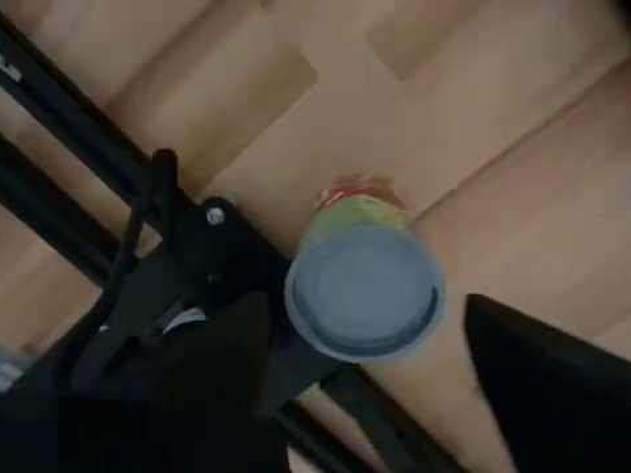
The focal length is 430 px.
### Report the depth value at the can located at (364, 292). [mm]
I'd say 179 millimeters.

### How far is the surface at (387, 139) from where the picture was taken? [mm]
That's 228 millimeters.

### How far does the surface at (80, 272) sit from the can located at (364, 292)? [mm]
Around 199 millimeters.

